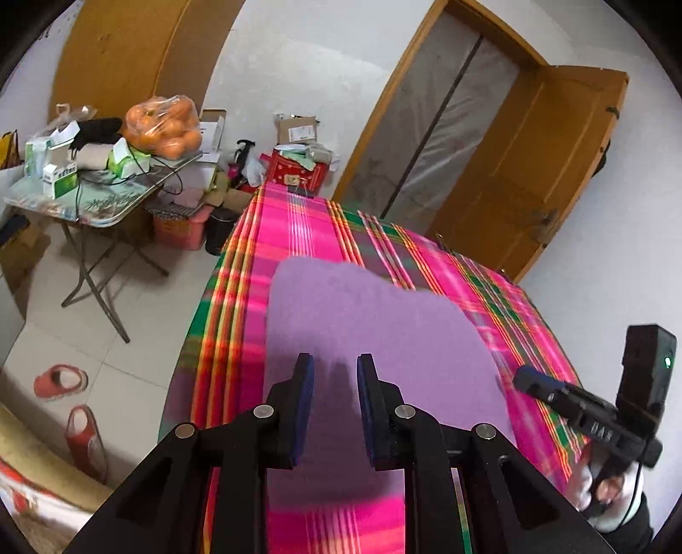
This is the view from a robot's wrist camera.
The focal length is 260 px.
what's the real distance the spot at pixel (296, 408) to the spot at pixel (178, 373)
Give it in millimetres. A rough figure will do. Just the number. 116
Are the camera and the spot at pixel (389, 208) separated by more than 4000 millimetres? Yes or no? No.
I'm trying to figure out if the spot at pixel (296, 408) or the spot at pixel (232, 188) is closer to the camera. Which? spot at pixel (296, 408)
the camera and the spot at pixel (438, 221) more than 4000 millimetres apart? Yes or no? No.
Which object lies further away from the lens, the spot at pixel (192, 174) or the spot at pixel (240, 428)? spot at pixel (192, 174)
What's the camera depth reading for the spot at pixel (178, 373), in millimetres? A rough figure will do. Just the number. 147
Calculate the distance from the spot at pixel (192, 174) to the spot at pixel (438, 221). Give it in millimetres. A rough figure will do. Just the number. 1715
